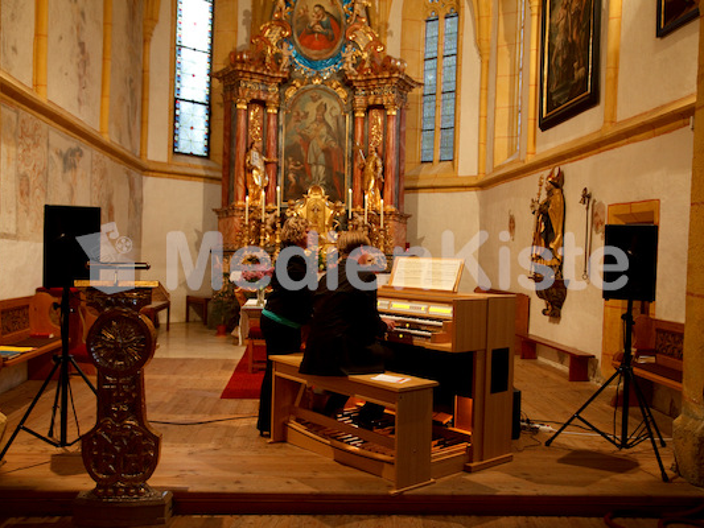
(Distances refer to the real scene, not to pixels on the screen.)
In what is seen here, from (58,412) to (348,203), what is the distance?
25.6ft

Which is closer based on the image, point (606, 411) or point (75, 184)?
point (606, 411)

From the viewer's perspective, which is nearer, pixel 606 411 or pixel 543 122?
pixel 606 411

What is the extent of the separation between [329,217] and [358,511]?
8.83m

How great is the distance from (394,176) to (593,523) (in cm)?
950

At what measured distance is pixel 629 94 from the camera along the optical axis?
7512 millimetres

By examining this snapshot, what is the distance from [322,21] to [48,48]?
6.55m

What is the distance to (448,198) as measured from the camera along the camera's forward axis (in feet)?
44.7

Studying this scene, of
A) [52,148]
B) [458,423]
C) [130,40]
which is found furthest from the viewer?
[130,40]

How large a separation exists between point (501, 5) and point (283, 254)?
971 centimetres

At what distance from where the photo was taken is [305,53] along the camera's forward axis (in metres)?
12.9

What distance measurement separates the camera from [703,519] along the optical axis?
11.9 ft

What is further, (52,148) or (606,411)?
(52,148)

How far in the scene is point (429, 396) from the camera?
4.11 m

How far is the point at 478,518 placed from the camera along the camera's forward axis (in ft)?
12.6

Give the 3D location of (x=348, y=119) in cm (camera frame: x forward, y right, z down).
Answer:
(1290, -8, -304)

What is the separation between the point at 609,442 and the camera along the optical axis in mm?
5131

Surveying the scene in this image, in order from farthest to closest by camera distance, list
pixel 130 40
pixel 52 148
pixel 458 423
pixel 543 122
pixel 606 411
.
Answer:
pixel 130 40, pixel 543 122, pixel 52 148, pixel 606 411, pixel 458 423

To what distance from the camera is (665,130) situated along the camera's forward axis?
6629 millimetres

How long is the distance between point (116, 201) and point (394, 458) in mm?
8613

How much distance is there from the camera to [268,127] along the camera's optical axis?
12.7 metres

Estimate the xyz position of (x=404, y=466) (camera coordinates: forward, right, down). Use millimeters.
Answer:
(3965, 341, 1309)

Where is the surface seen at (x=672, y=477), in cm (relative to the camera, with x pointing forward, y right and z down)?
(432, 225, 150)
